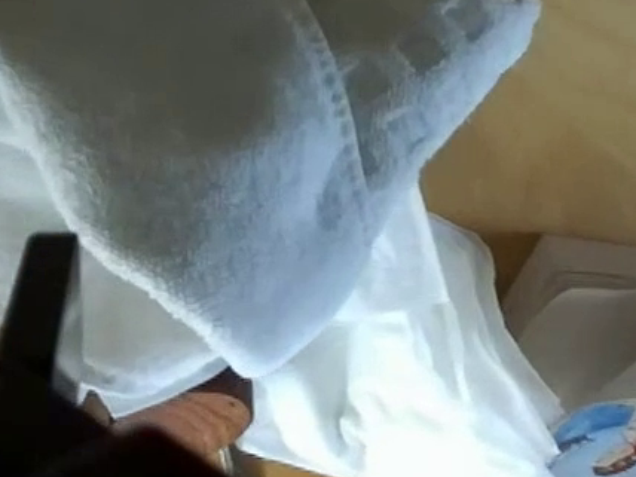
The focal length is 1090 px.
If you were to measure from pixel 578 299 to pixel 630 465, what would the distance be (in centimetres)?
11.9

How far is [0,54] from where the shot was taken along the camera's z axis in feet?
1.019

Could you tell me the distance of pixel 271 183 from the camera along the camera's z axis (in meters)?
0.301

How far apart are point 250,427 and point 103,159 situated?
9.61 inches

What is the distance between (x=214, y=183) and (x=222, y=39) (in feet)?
0.152

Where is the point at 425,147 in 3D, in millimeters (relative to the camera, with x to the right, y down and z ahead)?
(31, -27, 331)

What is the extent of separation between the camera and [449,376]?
0.445 metres

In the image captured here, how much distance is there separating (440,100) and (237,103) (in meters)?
0.063

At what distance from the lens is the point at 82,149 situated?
297mm

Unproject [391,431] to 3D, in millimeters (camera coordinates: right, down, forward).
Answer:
(30, 83, 492)

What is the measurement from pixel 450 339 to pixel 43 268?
0.319 meters

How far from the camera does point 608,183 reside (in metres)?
0.465

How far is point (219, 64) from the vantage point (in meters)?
0.308

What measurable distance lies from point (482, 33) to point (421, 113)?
0.030 meters

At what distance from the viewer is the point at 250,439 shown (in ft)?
1.700

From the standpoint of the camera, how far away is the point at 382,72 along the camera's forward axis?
0.320 meters

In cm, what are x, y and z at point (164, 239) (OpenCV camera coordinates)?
(-4.1, 0.0, 29.1)

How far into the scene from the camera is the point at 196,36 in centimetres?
31.3
